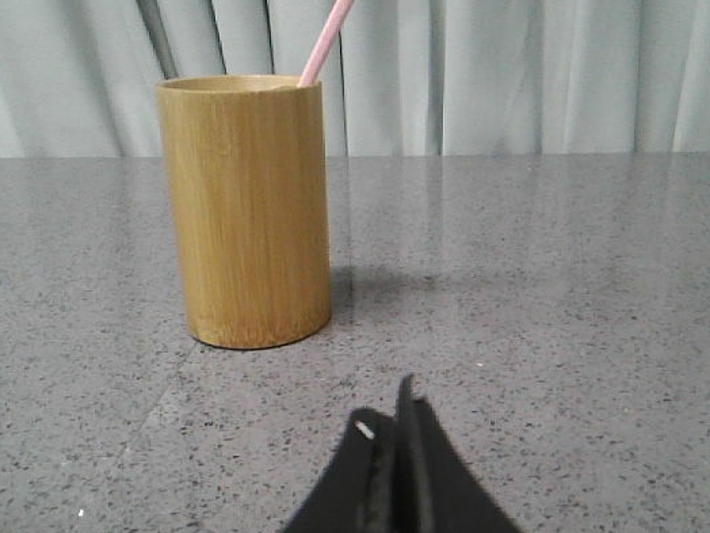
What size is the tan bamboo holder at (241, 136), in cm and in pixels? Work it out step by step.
Actual size ~ 14.8 cm
Edges: (237, 76), (252, 347)
Size in pixels = sqrt((252 - 237)**2 + (347 - 76)**2) = 271 px
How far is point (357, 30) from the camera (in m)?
0.717
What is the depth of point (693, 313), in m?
0.372
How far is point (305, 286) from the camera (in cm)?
34.7
